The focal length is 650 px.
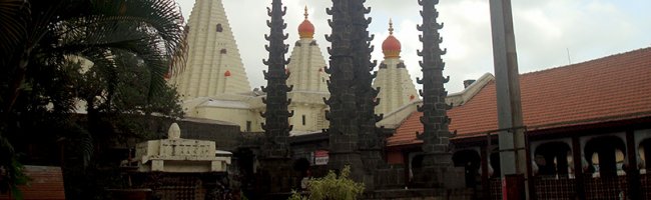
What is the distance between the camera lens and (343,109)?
612 inches

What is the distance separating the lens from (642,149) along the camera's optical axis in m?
18.8

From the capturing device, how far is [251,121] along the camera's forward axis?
4019 centimetres

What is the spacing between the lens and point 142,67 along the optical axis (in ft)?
40.2

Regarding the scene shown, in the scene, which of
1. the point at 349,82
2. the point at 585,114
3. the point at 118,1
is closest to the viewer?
the point at 118,1

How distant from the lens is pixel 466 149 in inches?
856

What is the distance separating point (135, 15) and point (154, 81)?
3.71 ft

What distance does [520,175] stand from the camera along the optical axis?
7.27 m

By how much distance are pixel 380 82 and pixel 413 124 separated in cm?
1813

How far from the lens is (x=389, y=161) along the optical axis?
79.7 feet

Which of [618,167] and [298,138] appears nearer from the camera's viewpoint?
[618,167]

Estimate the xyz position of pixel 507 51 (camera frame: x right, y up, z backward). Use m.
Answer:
(2.15, 0.57, -7.70)

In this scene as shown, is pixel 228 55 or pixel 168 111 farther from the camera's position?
pixel 228 55

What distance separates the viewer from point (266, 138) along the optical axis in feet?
63.1

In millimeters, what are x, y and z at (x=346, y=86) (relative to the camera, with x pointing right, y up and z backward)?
(496, 326, -15711)

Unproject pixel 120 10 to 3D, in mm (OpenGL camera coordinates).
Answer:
(-2640, 1156, -8391)

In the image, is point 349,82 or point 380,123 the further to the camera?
point 380,123

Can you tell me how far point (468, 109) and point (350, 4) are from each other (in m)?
7.98

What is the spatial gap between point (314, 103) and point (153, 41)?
103ft

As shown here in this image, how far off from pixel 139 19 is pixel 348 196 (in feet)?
20.4

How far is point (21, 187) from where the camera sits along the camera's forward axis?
8336 mm

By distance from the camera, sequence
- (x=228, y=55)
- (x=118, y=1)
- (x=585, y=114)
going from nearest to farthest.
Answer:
(x=118, y=1) < (x=585, y=114) < (x=228, y=55)

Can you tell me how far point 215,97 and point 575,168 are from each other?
25.5 metres
